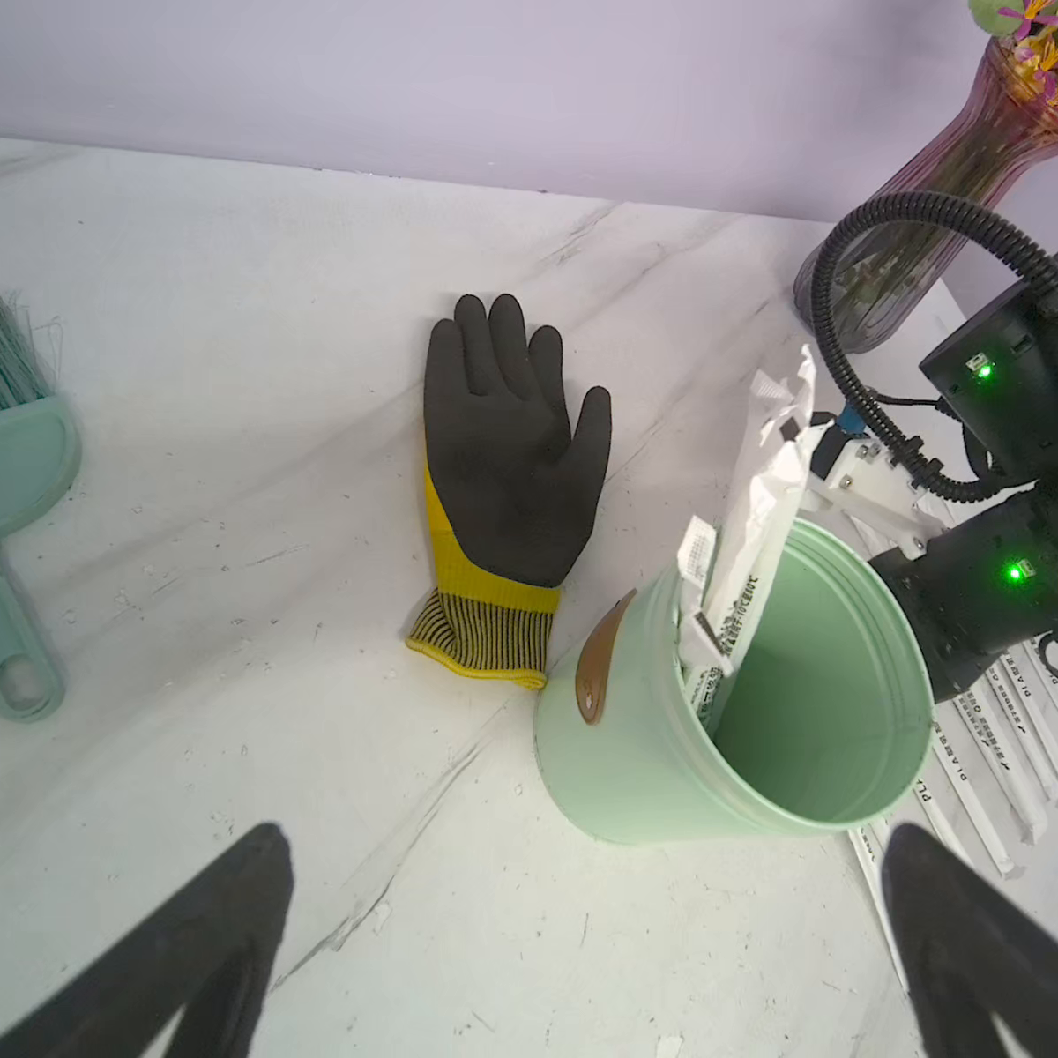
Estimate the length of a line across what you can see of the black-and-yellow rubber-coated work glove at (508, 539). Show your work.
Physical size ≈ 22.4 cm
Opposite edges: (499, 678), (523, 314)
Size in pixels = √((523 - 499)² + (678 - 314)²) = 365 px
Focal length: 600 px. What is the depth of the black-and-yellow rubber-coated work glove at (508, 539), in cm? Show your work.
Depth = focal length × physical size / size in pixels = 600 × 22.4 / 365 = 36.8 cm
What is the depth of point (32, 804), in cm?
23.2
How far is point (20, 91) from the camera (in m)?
0.346
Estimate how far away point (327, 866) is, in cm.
25.8
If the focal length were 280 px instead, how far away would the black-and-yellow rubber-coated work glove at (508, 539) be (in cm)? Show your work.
Depth = focal length × physical size / size in pixels = 280 × 22.4 / 365 = 17.2 cm
